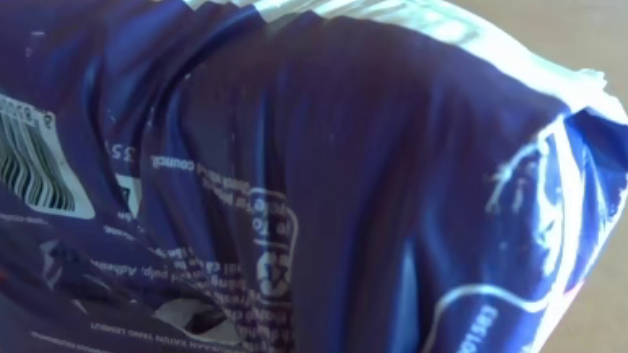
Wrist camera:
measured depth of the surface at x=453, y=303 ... 0.066 m
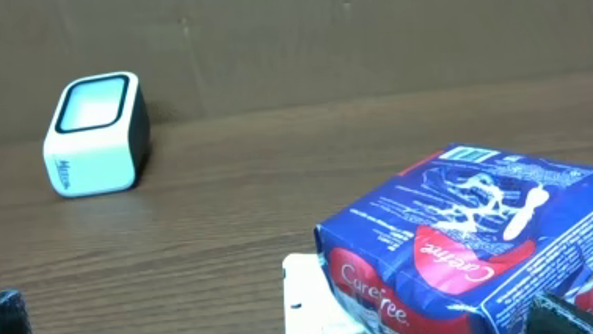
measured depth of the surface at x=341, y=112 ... 0.603 m
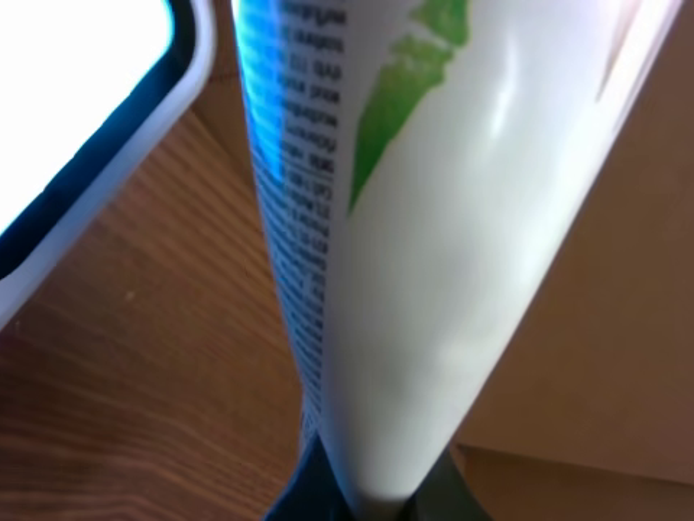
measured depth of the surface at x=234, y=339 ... 0.252 m
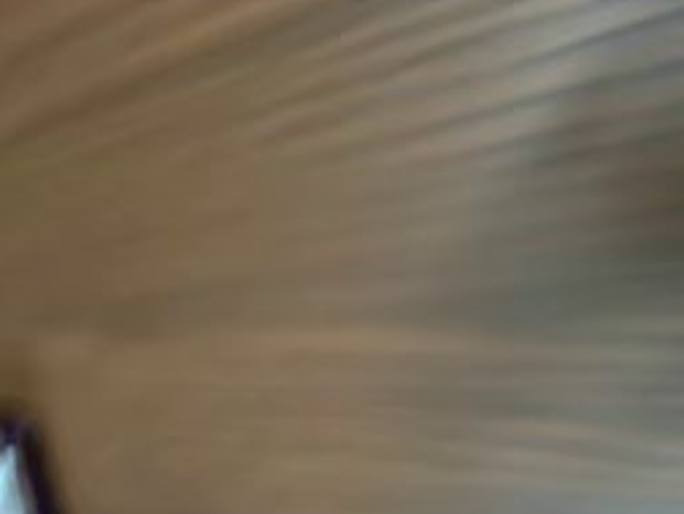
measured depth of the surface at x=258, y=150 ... 0.268 m
